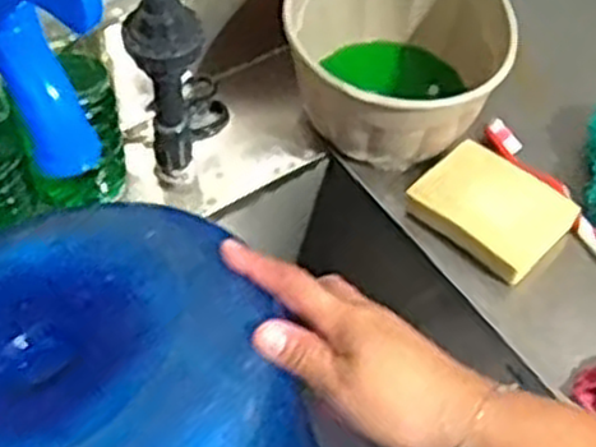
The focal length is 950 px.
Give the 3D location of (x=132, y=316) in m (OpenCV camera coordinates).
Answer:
(-0.087, 0.047, 0.521)

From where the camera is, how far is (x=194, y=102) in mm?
767

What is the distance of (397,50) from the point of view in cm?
79.2

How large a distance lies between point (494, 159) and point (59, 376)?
35.6 cm

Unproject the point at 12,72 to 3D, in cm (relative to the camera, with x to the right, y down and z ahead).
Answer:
(-8.8, -4.7, 29.4)

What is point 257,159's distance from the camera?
78.4cm

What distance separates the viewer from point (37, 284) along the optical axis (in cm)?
55.1

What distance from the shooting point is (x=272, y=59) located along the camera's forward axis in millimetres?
796

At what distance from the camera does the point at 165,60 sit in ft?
1.984

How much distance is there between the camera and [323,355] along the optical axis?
0.485 meters

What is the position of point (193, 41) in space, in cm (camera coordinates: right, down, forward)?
(-6.8, -11.8, 60.9)

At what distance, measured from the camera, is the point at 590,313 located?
663mm

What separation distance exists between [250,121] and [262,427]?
359 millimetres

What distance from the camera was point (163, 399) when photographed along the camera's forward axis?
47.0 centimetres
